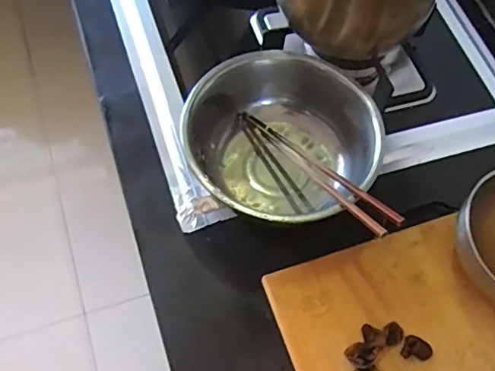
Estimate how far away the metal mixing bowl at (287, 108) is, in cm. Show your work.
Endpoints: (180, 136), (385, 136)
Physical span ≈ 21.6 cm
Span in pixels = 385 − 180 = 205 px
Focal length ≈ 490 px
Depth = focal length × physical span / span in pixels = 490 × 21.6 / 205 = 51.6 cm
